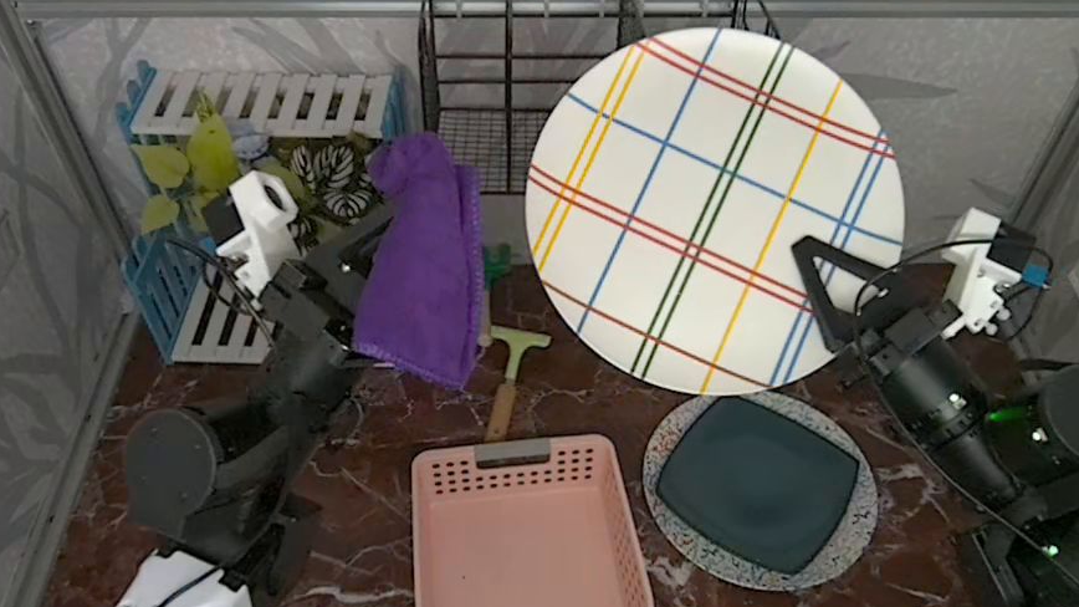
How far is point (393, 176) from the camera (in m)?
0.51
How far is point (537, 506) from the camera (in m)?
1.00
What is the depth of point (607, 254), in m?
0.61
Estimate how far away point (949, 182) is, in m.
1.18
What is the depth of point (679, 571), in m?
0.95
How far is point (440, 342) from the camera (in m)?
0.53
